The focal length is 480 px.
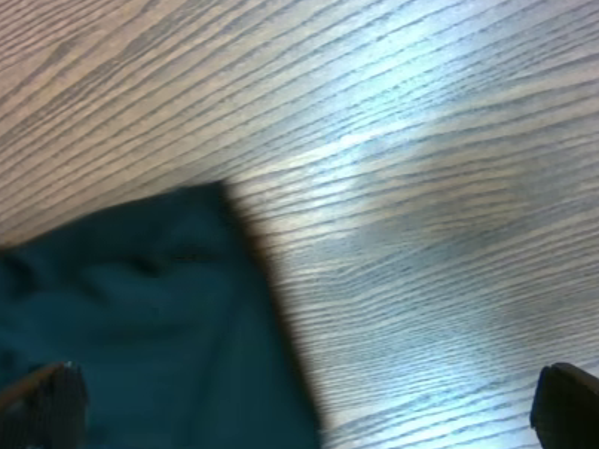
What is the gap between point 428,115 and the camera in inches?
10.24

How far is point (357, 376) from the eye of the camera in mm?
305

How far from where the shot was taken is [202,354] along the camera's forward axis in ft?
1.01

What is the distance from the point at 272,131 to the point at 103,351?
183mm

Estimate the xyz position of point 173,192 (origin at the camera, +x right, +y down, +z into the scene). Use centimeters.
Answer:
(-8.1, -2.1, 31.0)

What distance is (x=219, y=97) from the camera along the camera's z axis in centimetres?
28.9

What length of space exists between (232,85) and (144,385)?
0.659 ft

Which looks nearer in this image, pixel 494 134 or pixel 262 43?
pixel 494 134

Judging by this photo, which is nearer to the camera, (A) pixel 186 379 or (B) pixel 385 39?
(B) pixel 385 39

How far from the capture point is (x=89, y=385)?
32.8 cm

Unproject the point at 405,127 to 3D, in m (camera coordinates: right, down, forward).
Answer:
(0.059, -0.054, 0.265)

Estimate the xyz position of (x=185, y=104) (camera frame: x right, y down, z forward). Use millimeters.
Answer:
(-70, -74, 296)

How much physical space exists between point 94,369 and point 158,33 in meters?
0.22

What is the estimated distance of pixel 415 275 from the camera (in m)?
0.28

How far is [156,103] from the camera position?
0.30 meters

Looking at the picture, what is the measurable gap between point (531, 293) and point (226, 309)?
17.7cm

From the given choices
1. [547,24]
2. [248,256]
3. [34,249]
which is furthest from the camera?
[34,249]

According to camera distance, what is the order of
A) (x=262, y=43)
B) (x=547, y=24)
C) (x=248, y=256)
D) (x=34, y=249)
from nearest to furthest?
(x=547, y=24)
(x=262, y=43)
(x=248, y=256)
(x=34, y=249)

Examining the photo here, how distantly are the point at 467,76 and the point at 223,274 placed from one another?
0.584 feet

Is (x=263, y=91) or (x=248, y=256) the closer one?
(x=263, y=91)

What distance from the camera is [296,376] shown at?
315 millimetres

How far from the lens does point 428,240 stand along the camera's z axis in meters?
0.28

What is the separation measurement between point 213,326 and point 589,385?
0.816 ft
